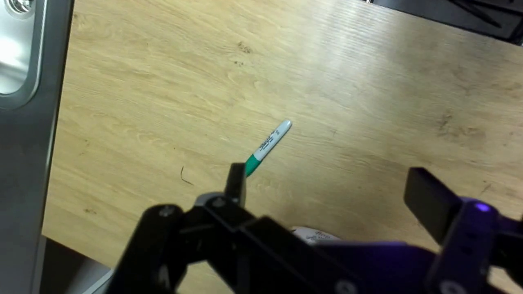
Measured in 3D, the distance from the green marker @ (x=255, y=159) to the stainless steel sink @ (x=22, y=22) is 21.3 inches.
